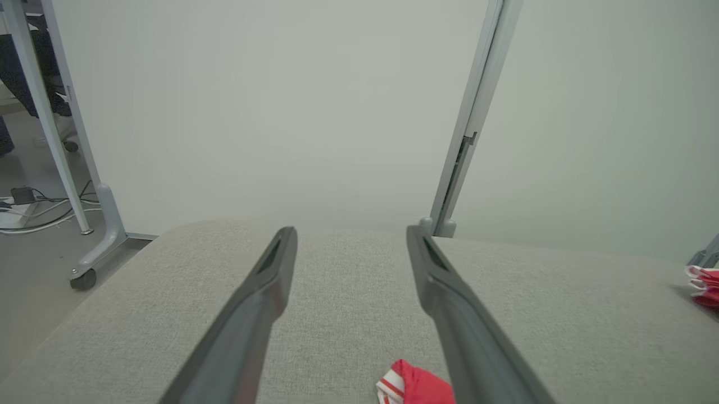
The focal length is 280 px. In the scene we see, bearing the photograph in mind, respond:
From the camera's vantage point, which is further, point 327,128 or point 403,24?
point 327,128

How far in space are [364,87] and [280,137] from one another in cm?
25.4

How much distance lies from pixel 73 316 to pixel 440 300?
403 millimetres

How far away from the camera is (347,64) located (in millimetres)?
644

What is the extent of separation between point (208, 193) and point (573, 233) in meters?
1.13

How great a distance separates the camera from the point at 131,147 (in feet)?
2.42

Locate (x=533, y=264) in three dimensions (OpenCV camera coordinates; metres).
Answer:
(0.285, 0.111, 0.446)

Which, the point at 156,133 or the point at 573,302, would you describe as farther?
the point at 156,133

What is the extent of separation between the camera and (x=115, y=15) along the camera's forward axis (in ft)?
1.92

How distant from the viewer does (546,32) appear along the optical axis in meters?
0.61

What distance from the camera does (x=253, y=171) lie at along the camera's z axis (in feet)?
2.55

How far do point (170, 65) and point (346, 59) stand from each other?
41.5 cm

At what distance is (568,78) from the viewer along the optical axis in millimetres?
655

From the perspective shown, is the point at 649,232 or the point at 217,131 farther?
the point at 649,232

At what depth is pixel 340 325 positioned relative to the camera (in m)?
0.30

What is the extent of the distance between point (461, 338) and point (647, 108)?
978 mm

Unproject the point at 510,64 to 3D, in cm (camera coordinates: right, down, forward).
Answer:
(36.3, -31.6, 64.8)

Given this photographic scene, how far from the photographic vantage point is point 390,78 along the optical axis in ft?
2.16

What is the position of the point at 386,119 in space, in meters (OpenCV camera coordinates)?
(0.071, -0.197, 0.703)

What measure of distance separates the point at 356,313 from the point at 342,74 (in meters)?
0.54

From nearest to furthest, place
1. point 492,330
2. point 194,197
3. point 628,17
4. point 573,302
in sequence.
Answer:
point 492,330
point 573,302
point 628,17
point 194,197

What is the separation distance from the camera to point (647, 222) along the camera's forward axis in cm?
82.9

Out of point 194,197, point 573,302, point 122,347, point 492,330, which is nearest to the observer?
point 492,330
